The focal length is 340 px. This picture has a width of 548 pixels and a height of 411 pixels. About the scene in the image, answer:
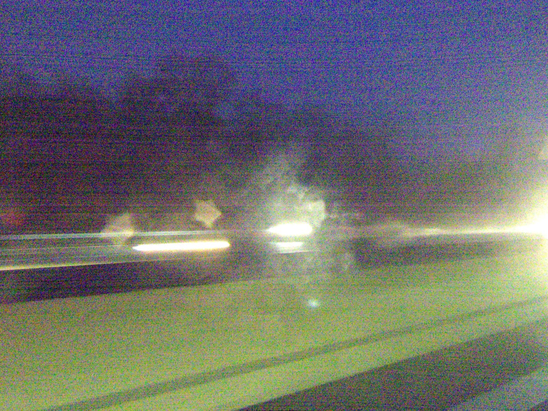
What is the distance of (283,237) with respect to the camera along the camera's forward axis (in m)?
13.3

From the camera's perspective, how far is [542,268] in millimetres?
4944

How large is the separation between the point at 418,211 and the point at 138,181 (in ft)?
141

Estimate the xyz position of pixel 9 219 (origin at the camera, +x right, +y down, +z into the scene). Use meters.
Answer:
(-20.47, 1.01, 27.17)

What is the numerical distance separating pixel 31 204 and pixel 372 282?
107 feet

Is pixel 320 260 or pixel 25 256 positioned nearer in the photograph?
pixel 320 260

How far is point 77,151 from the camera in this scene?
33589 mm

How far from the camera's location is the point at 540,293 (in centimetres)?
488

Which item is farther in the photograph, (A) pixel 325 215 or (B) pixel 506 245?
(A) pixel 325 215

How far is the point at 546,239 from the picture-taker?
9.67 m

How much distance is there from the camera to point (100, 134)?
35564 mm

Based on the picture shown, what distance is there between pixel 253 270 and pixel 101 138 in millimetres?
36248

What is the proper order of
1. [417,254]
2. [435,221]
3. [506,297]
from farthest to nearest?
1. [435,221]
2. [417,254]
3. [506,297]

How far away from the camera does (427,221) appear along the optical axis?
4806cm

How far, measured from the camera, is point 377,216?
45315 millimetres

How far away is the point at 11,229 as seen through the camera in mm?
26312

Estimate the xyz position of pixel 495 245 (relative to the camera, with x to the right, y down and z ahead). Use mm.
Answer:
(5656, 988, 8328)

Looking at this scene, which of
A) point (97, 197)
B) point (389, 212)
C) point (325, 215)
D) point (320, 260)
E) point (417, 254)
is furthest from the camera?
point (389, 212)

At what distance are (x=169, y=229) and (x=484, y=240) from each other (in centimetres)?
2444

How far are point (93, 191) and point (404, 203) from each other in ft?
149

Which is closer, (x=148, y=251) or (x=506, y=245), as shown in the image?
(x=506, y=245)

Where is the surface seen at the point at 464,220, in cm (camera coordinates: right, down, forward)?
(3153, 241, 5421)

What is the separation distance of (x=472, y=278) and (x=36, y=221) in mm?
31458
